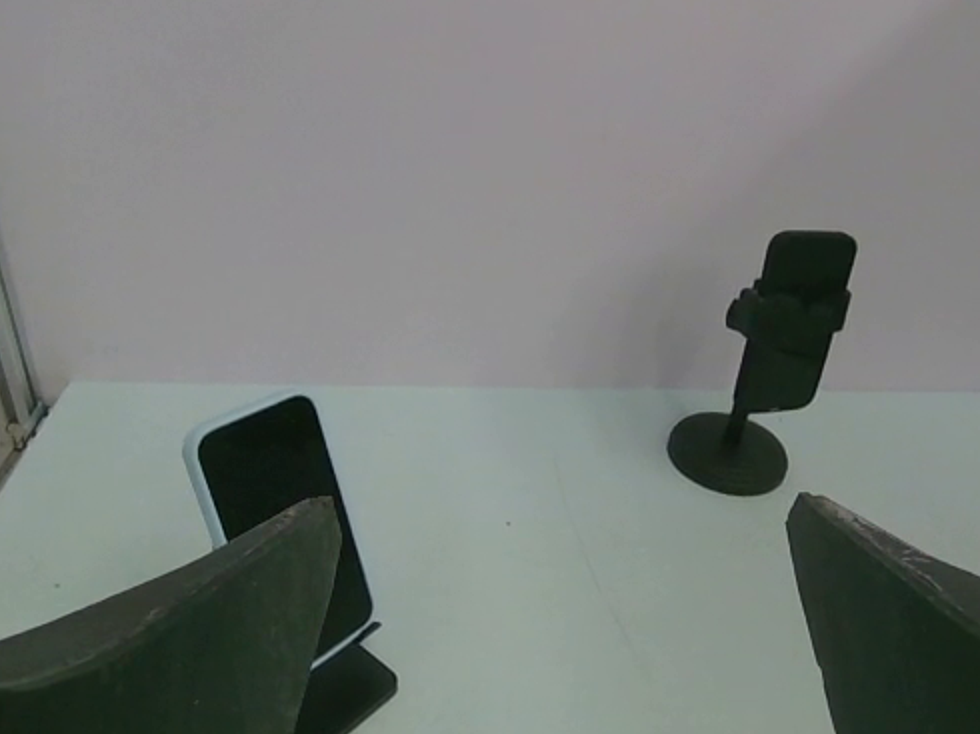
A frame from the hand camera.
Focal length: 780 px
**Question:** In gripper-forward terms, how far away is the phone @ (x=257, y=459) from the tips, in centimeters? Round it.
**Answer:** 15 cm

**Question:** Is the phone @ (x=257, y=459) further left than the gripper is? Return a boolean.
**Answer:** True

